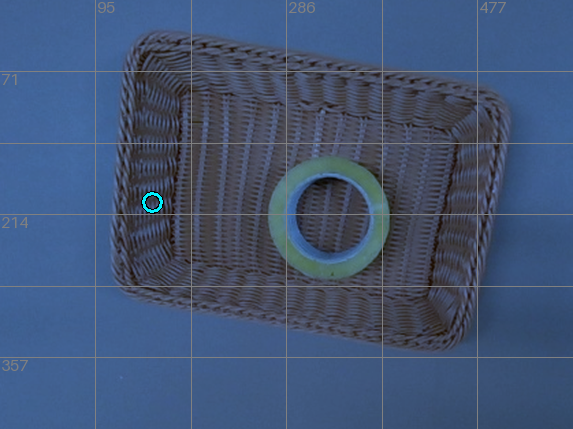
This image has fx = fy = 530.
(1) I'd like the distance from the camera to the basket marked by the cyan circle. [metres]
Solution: 0.521m
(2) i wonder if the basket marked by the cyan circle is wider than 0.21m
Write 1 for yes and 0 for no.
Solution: 1
